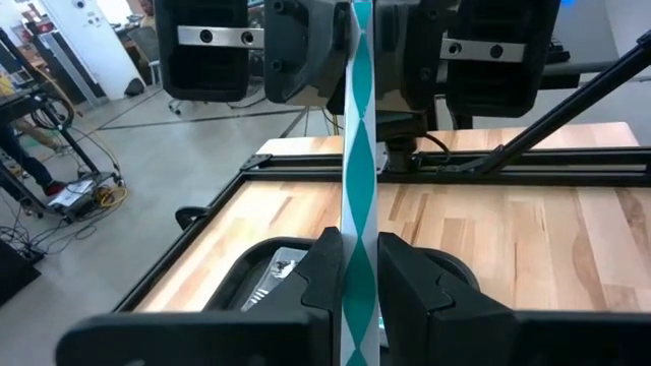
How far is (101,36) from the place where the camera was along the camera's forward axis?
180.40 inches

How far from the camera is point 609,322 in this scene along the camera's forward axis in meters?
0.04

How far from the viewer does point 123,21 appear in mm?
4648

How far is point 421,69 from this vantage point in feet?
0.49

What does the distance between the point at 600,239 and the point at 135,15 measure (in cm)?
580.8

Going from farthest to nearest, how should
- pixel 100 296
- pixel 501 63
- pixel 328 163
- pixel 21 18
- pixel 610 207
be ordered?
pixel 21 18, pixel 100 296, pixel 328 163, pixel 610 207, pixel 501 63

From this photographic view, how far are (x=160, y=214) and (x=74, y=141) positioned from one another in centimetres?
120.4

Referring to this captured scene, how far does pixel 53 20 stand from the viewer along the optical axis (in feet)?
14.32

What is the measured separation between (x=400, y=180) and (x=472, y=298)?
53.4 cm

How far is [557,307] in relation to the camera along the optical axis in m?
0.35

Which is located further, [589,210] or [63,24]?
[63,24]

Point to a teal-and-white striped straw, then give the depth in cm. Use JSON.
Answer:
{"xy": [358, 153], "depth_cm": 10.5}

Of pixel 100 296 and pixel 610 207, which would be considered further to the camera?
pixel 100 296

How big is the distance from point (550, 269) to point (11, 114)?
281.5cm

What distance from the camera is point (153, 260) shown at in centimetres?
204.5

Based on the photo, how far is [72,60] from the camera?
459.9 centimetres

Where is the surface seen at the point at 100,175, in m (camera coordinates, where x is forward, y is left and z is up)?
(2.909, 2.036, 0.096)

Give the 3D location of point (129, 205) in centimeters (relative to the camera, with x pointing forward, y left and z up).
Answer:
(267.7, 162.7, -16.2)
